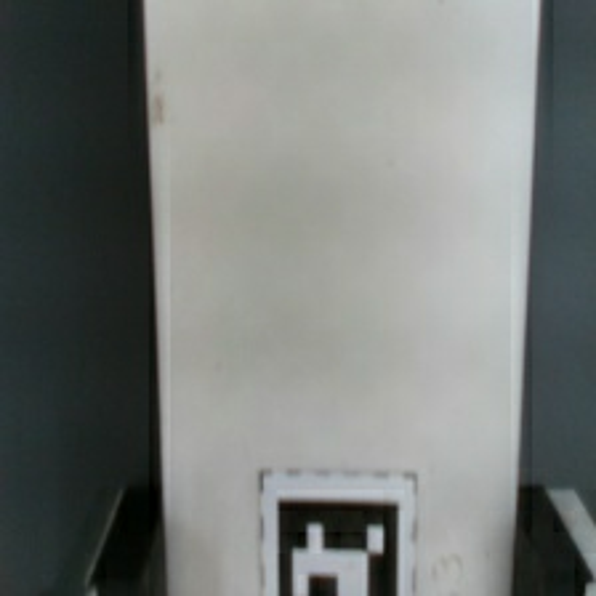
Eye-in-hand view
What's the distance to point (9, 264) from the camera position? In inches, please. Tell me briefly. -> The camera sees point (9, 264) at a depth of 6.1 inches.
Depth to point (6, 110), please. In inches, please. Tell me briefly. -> Point (6, 110) is at a depth of 5.9 inches.
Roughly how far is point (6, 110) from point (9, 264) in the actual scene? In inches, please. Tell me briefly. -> Measured point to point, point (6, 110) and point (9, 264) are 1.2 inches apart.
